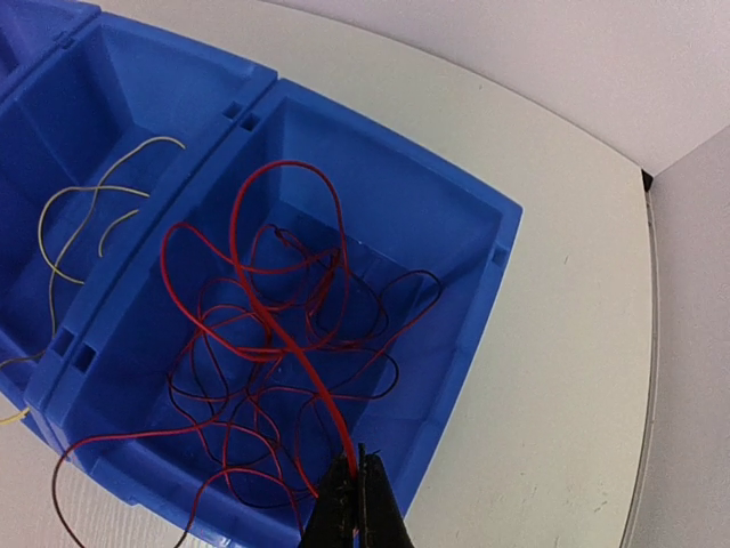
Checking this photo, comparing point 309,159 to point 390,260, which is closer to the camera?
point 309,159

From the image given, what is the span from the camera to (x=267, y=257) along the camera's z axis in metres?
0.28

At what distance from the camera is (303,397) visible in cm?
25.0

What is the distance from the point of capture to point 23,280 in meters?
0.22

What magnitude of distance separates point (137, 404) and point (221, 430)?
2.32 inches

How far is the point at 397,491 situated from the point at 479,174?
29.0cm

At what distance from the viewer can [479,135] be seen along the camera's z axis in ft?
1.19

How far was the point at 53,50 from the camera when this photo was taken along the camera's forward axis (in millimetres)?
171

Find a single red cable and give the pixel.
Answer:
[291, 331]

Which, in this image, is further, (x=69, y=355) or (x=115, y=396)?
(x=115, y=396)

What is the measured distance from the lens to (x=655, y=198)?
0.42 m

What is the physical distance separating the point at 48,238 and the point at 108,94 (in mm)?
120

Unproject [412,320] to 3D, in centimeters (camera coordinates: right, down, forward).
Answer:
(3.7, 3.1, 26.3)

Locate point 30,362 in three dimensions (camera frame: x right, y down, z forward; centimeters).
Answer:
(-22.8, 6.1, 20.3)

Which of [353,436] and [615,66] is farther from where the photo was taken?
[615,66]

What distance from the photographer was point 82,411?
5.29 inches

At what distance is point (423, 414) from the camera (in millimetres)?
159

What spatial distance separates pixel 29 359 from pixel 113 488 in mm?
105
